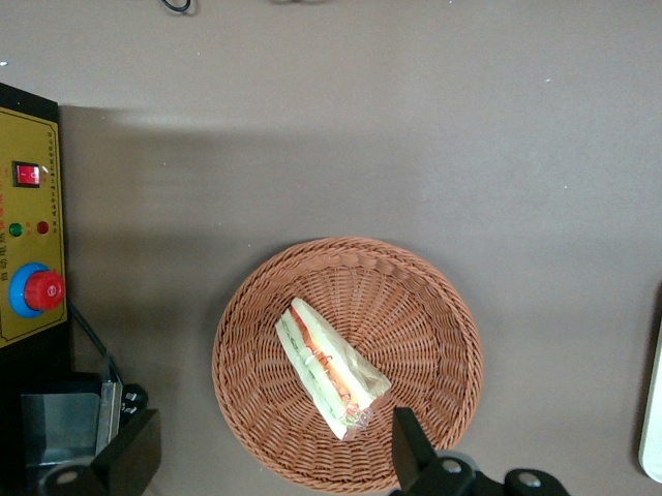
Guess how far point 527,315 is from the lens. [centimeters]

47.7 cm, roughly.

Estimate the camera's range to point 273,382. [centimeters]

About 48.4 cm.

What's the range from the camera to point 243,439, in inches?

Looks like 17.8 in.

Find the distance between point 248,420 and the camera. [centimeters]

I'd say 46.0 cm.

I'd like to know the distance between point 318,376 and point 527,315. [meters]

I get 0.264 m.

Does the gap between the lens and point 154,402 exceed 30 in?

No

